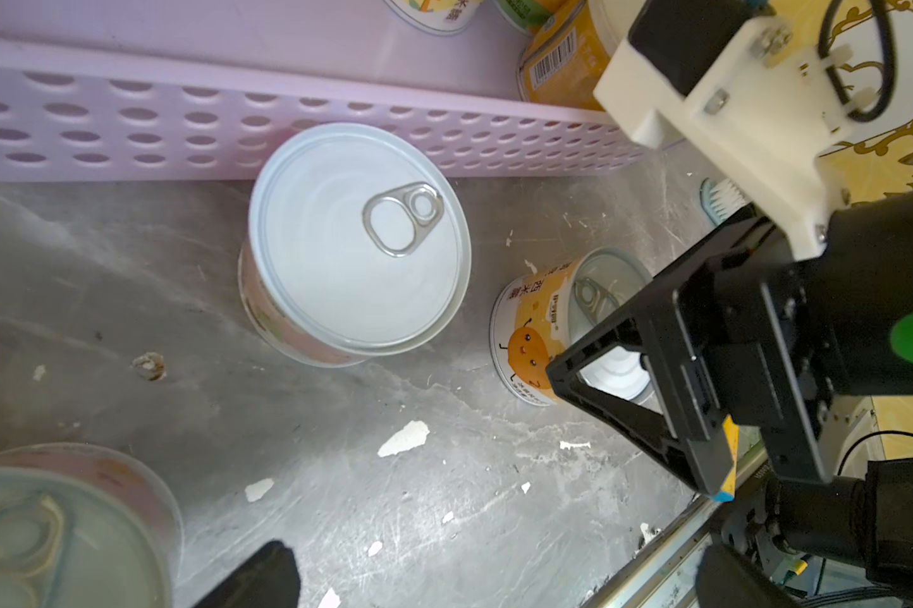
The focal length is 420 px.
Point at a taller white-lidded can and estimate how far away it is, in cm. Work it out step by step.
Location: (355, 273)
Endpoints: (248, 228), (469, 270)
Size in the image = √((469 - 248)² + (270 - 228)²) = 225 px
Physical size ≈ 7.5 cm
Distance = focal length × physical size / size in the image = 420 × 7.5 / 225 = 14.0 cm
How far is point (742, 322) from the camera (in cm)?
11.8
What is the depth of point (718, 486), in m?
0.14
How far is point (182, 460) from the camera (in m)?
0.16
